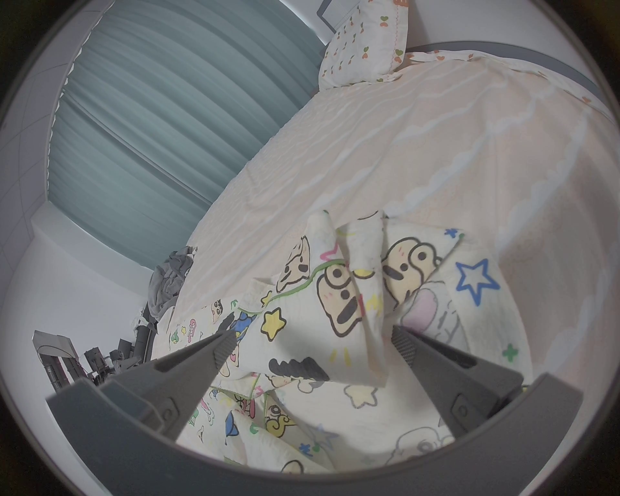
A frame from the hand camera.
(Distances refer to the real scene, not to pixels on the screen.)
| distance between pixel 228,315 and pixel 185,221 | 186 centimetres |
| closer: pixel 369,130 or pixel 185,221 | Pixel 369,130 |
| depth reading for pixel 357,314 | 8 centimetres |
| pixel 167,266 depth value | 67 centimetres |
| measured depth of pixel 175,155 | 110 centimetres |
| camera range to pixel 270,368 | 10 centimetres |
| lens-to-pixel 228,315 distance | 21 centimetres |
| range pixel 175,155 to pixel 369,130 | 167 centimetres |
